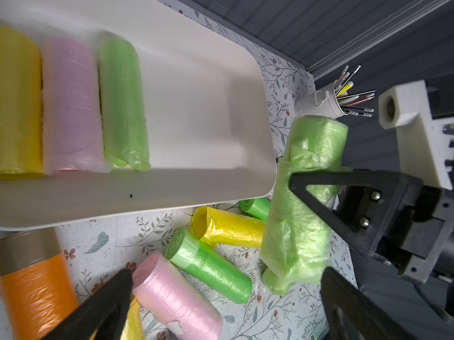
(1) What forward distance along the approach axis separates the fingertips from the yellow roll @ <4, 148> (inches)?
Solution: 3.6 inches.
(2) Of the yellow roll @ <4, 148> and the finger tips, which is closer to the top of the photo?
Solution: The yellow roll @ <4, 148>.
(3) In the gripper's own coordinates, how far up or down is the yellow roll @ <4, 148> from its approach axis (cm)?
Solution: Up: 3.0 centimetres.
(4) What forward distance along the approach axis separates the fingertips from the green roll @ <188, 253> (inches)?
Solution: 4.5 inches.
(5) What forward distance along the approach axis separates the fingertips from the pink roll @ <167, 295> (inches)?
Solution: 2.9 inches.
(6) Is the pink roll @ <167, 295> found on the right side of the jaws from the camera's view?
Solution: Nope.
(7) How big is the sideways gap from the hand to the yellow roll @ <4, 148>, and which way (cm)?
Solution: Left: 18.8 centimetres.
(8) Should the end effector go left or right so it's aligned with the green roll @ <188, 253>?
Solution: Left.
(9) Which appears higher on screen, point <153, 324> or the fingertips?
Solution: The fingertips.
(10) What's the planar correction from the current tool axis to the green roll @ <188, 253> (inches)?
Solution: Left: 1.9 inches, then down: 4.6 inches.
